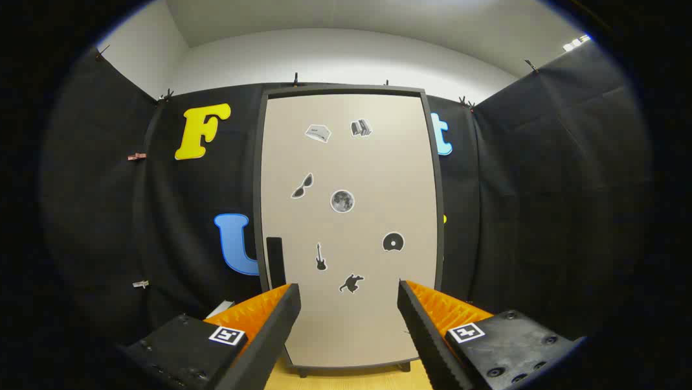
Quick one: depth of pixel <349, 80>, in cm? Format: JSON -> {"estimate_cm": 110.8}
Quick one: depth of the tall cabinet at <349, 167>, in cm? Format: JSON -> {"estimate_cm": 40.6}
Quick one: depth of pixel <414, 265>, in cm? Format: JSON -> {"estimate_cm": 39.0}
